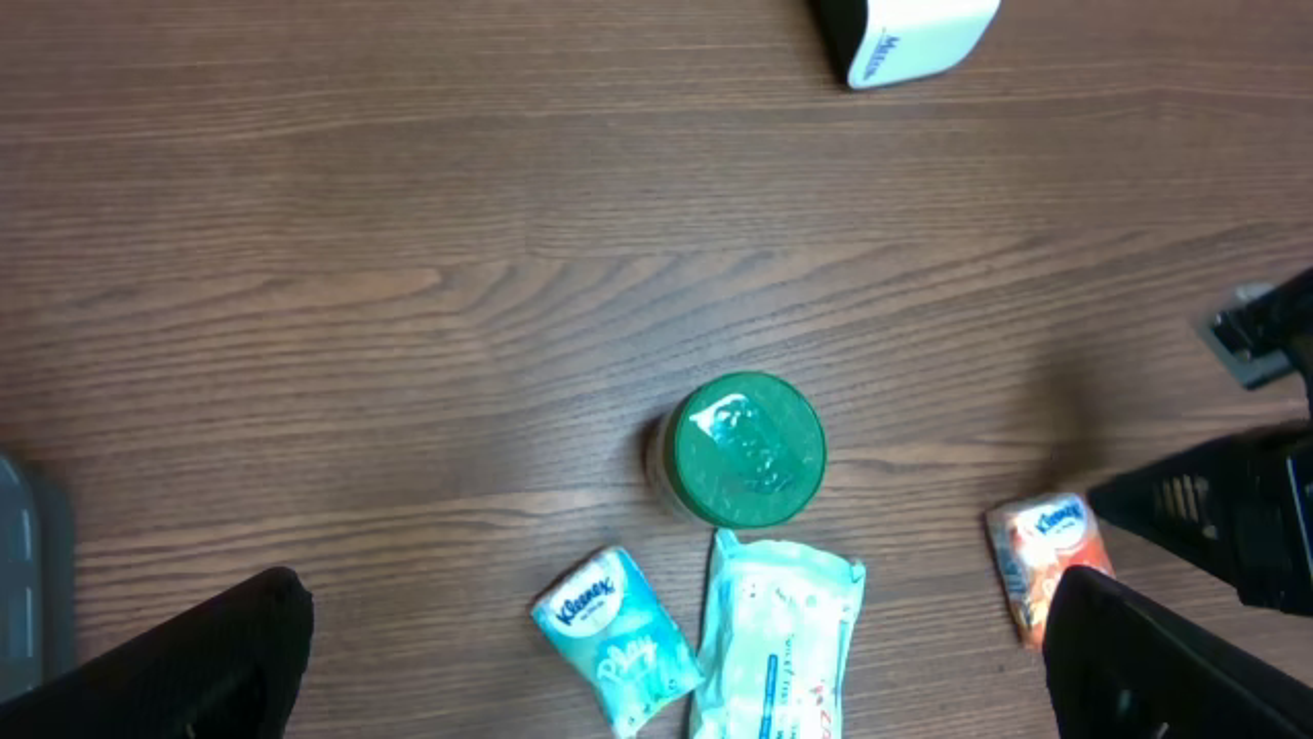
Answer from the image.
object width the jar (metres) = 0.069
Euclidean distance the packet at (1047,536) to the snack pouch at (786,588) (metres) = 0.145
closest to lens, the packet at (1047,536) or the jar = jar
